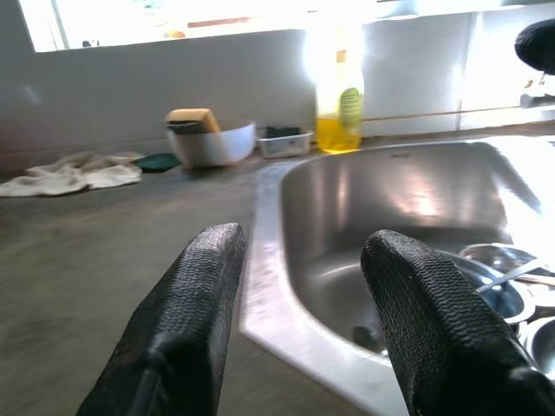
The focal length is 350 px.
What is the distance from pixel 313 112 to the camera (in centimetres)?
59.7

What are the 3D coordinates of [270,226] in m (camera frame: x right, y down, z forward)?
(-0.009, 0.019, 0.319)

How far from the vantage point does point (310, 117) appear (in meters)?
0.600

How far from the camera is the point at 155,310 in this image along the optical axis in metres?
0.061

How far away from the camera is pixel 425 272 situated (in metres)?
0.071

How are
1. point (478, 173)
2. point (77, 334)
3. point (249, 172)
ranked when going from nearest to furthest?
point (77, 334)
point (249, 172)
point (478, 173)

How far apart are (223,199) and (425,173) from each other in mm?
352

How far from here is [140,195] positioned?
1.456 feet

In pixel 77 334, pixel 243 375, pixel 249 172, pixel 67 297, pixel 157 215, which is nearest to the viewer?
pixel 243 375

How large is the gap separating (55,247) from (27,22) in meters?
0.458

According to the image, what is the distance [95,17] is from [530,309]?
0.899 meters

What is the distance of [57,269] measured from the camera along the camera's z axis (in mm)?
283

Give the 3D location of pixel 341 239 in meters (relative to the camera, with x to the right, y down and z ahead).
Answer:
(0.092, 0.052, 0.538)

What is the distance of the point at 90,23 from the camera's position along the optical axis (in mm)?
725

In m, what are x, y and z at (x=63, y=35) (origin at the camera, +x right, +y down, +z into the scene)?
(-0.410, -0.321, 0.659)

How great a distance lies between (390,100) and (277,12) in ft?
1.460

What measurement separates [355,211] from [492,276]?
0.686 ft

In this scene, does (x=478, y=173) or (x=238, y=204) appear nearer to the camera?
(x=238, y=204)

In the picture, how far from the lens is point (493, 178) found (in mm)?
558

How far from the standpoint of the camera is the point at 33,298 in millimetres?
245

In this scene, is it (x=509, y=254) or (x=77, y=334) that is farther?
(x=509, y=254)

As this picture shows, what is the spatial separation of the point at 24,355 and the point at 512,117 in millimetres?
731

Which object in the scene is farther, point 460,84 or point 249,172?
point 460,84
